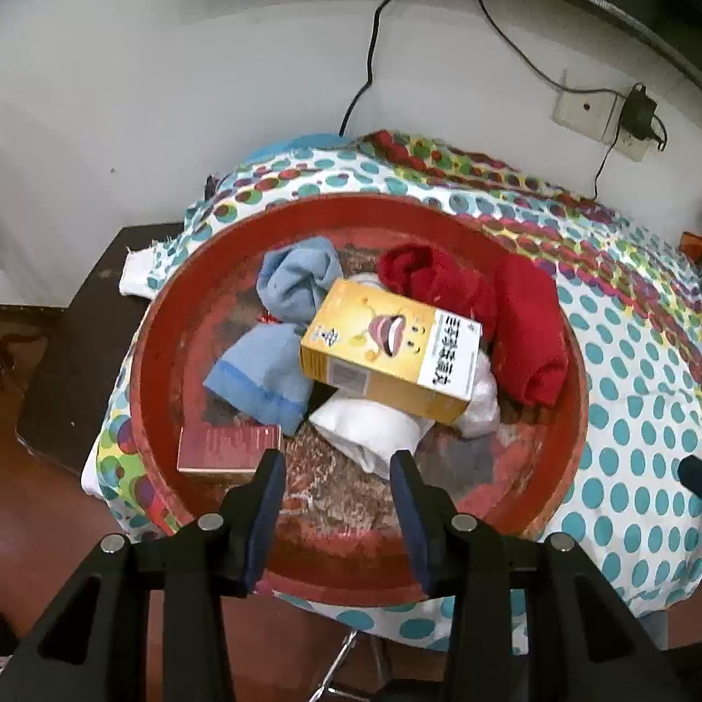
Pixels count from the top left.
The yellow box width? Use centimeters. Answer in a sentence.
Measured across, the yellow box comes to 5.7 centimeters.
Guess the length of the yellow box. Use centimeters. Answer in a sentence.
At full length, the yellow box measures close to 8.5 centimeters.
